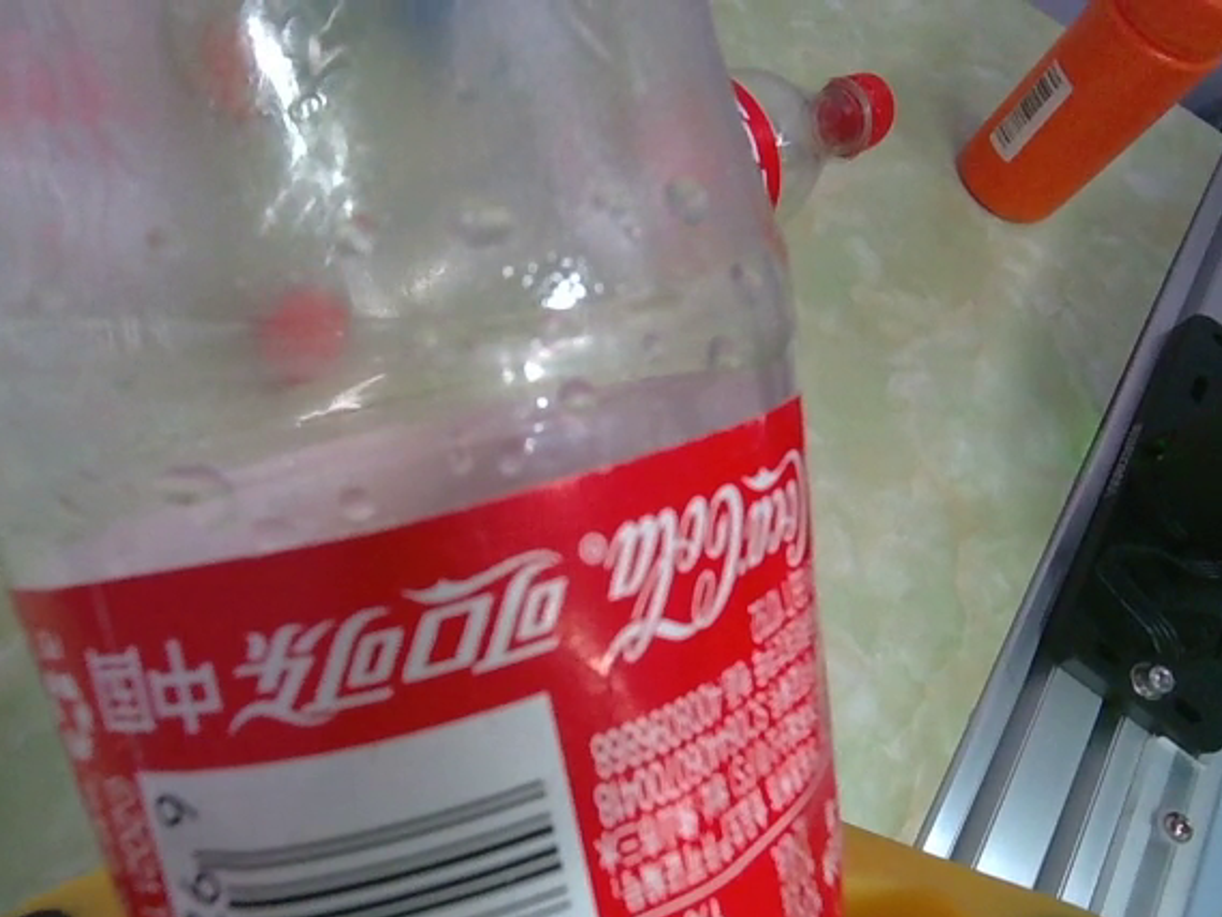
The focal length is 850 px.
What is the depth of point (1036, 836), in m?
0.277
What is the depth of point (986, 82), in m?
0.427
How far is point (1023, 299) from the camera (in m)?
0.373
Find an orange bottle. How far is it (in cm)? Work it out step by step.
Position in the image: (1089, 99)
Opposite edges: (1053, 48), (1136, 139)
Apparent size = √((1136 - 1053)² + (139 - 48)²) = 123 px
True size ≈ 5.0 cm
Distance = focal length × true size / apparent size = 850 × 5.0 / 123 = 34.6 cm
